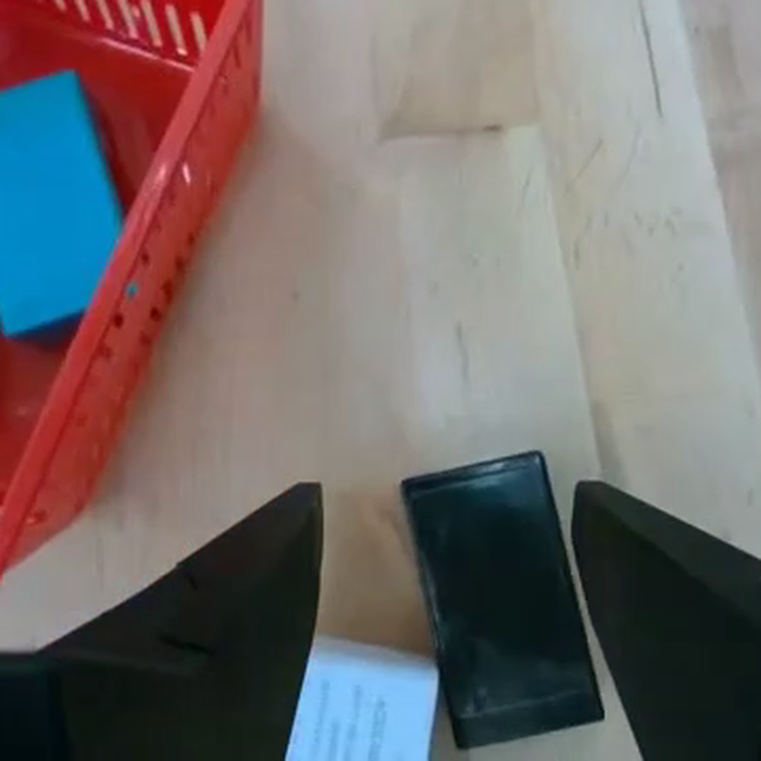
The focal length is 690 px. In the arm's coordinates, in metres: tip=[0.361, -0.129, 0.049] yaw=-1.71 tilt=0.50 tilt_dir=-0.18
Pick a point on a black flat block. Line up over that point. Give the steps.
Black flat block: pixel (502, 603)
Spot straight below the gripper: (433, 502)
Error right in the picture ≈ 0.015 m
Error up in the picture ≈ -0.022 m
Picture right, in the arm's axes = (cos(yaw), sin(yaw)) = (cos(-1.71), sin(-1.71)) = (-0.139, -0.990)
Picture up, in the arm's axes = (-sin(yaw), cos(yaw)) = (0.990, -0.139)
Move = error right × picture right + error up × picture up = 0.015 × (-0.139, -0.990) + (-0.022) × (0.990, -0.139) = (-0.024, -0.012) m
Goal = tip + move = (0.361, -0.129) + (-0.024, -0.012) = (0.337, -0.141) m
Distance to move = √((-0.024)² + (-0.012)²) = 0.027 m
Lined up before the move (within 0.02 m)? 0.027 ≥ 0.02, so no
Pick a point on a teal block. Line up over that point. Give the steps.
Teal block: pixel (36, 201)
Spot straight below the gripper: (433, 502)
Error right in the picture ≈ -0.094 m
Error up in the picture ≈ 0.070 m
Picture right, in the arm's axes = (cos(yaw), sin(yaw)) = (cos(-1.71), sin(-1.71)) = (-0.139, -0.990)
Picture up, in the arm's axes = (-sin(yaw), cos(yaw)) = (0.990, -0.139)
Move = error right × picture right + error up × picture up = -0.094 × (-0.139, -0.990) + 0.070 × (0.990, -0.139) = (0.082, 0.083) m
Goal = tip + move = (0.361, -0.129) + (0.082, 0.083) = (0.443, -0.046) m
Distance to move = √(0.082² + 0.083²) = 0.117 m
Lined up before the move (within 0.02 m)? 0.117 ≥ 0.02, so no
